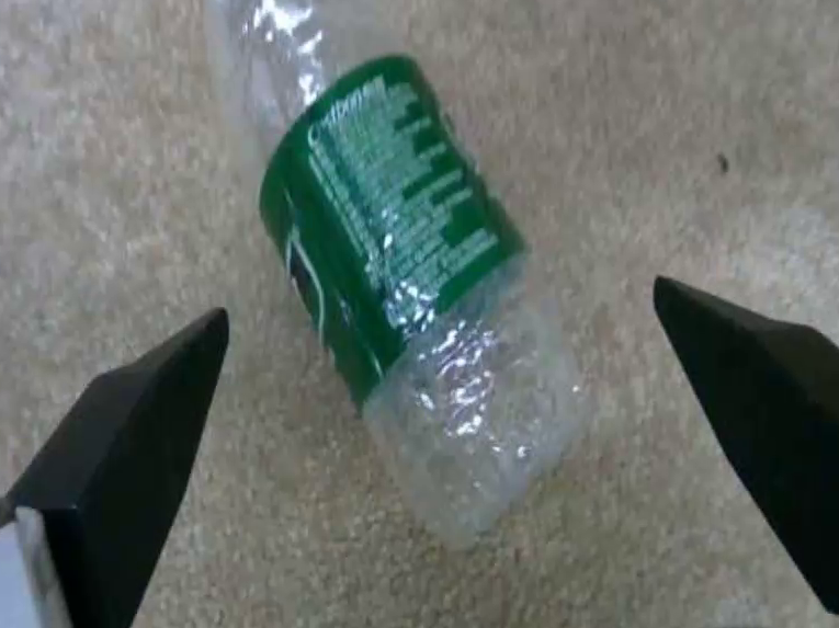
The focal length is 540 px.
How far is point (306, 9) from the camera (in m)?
0.16
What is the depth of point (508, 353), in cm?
13.5
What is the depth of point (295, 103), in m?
0.15
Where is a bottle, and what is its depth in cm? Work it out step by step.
Location: (406, 261)
Edge pixels: (270, 234), (454, 136)
Size in pixels = √((454 − 270)² + (234 − 136)²) = 208 px
Physical size ≈ 5.4 cm
Distance = focal length × physical size / size in pixels = 540 × 5.4 / 208 = 14.0 cm
